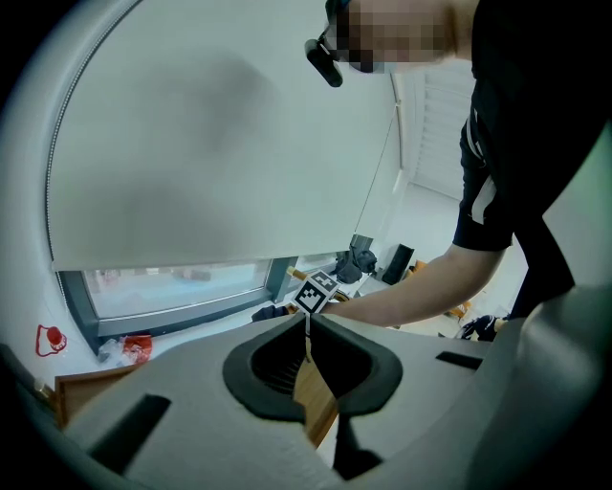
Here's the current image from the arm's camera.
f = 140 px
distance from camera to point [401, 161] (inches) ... 99
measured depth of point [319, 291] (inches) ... 11
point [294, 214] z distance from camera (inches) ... 23
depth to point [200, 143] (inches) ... 10
